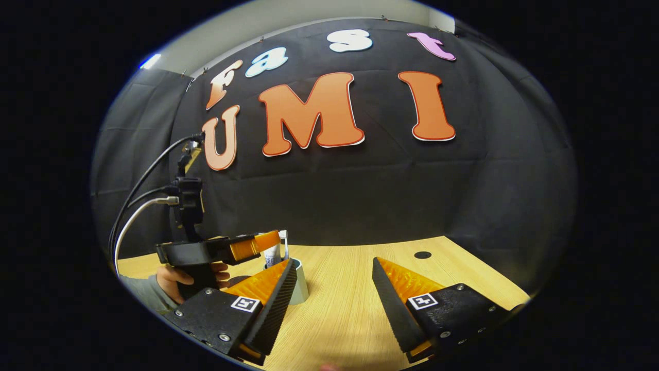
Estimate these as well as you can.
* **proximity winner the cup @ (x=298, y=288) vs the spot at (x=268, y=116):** The cup @ (x=298, y=288)
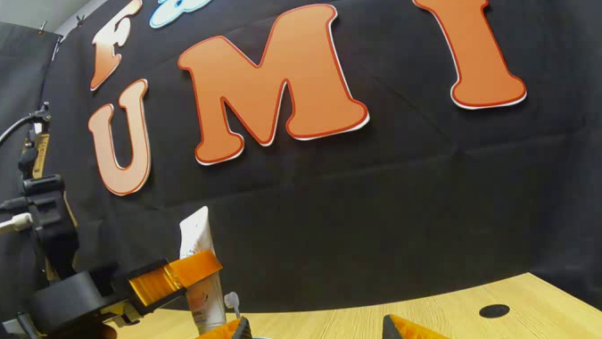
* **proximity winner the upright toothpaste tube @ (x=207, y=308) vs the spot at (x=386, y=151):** The upright toothpaste tube @ (x=207, y=308)
